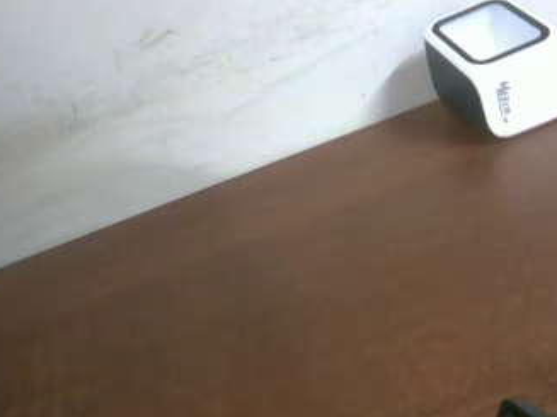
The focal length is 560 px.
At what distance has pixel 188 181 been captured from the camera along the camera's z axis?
64.0cm

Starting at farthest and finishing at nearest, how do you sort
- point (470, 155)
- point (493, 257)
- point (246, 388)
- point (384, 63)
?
point (384, 63)
point (470, 155)
point (493, 257)
point (246, 388)

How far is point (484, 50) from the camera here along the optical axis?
1.700 ft

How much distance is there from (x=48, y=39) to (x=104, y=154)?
0.434 feet

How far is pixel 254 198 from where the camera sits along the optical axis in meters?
0.578

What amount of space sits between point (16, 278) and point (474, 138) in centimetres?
50.5

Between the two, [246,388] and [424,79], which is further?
[424,79]

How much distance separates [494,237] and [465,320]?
8.5 cm

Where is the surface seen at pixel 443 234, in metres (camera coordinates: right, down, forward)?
(0.120, 0.020, 0.421)

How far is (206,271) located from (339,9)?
0.303m

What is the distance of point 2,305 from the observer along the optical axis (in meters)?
0.556

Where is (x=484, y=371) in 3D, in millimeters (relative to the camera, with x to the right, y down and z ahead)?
(109, 88, 302)

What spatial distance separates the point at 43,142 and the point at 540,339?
0.519 m

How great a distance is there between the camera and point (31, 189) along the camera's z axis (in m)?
0.620

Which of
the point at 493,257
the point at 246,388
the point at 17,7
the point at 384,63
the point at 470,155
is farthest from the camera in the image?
the point at 384,63

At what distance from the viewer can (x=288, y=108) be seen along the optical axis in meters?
0.620

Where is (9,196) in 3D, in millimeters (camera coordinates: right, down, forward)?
(-314, -14, 619)

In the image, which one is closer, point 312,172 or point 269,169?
point 312,172

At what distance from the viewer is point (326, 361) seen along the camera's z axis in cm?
34.5

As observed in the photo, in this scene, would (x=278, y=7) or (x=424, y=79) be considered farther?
(x=424, y=79)

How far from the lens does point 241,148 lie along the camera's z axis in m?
0.632

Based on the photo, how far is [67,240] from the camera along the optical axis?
64.8 cm

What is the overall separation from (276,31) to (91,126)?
22.5cm
